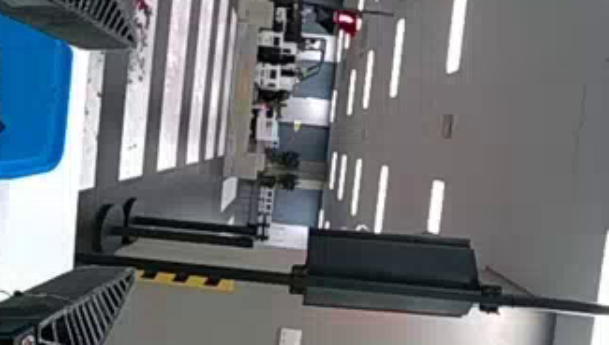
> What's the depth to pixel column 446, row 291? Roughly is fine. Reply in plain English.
Maybe 1.6 m.
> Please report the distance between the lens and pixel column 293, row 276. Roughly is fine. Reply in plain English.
Maybe 1.6 m.
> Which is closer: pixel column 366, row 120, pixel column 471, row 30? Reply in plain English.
Pixel column 471, row 30 is closer.
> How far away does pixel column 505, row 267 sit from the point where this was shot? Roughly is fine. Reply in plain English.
Roughly 3.0 m.
